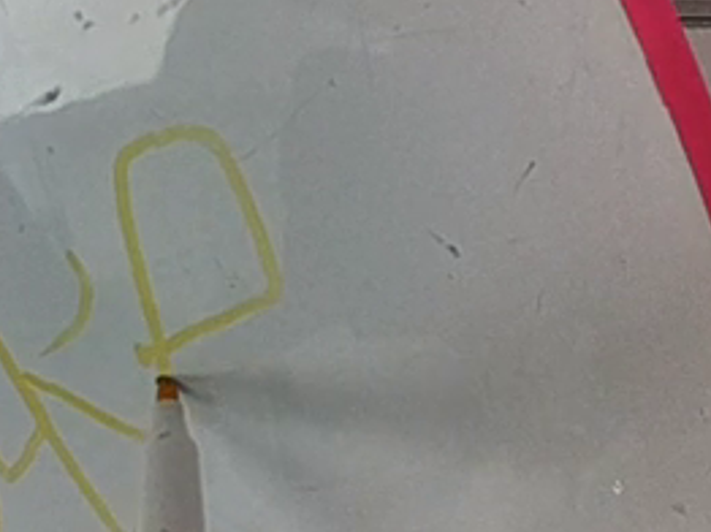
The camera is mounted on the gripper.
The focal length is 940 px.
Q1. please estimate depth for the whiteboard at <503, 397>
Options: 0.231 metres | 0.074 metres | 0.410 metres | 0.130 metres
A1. 0.130 metres

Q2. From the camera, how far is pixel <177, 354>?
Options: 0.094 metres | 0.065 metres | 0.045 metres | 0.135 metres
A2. 0.135 metres

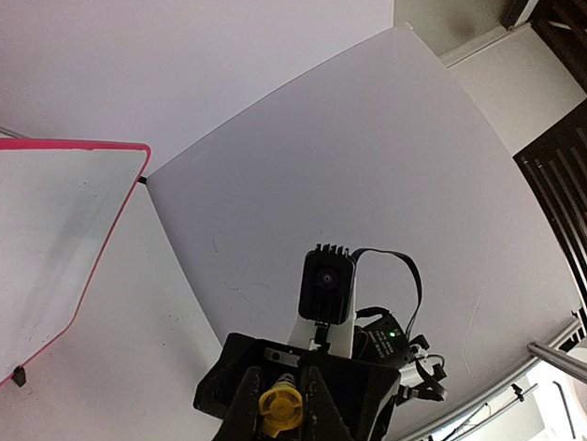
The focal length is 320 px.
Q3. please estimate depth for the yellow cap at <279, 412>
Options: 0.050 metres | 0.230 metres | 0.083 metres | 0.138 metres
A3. 0.083 metres

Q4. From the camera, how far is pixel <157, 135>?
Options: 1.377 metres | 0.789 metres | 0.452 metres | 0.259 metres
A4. 0.789 metres

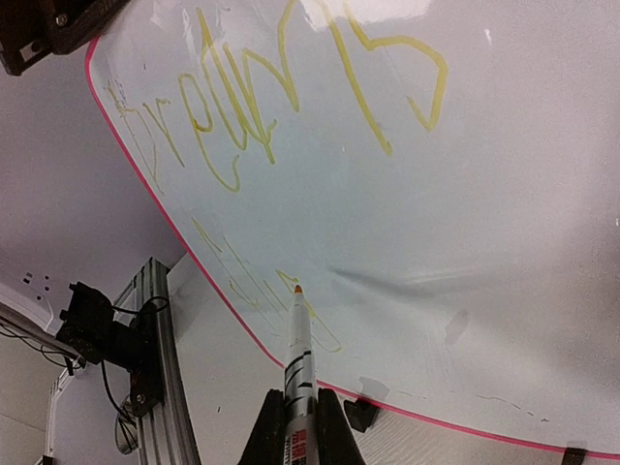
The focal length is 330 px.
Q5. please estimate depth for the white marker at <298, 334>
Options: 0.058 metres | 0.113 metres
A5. 0.113 metres

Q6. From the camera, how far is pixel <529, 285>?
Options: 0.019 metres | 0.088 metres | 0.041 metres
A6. 0.088 metres

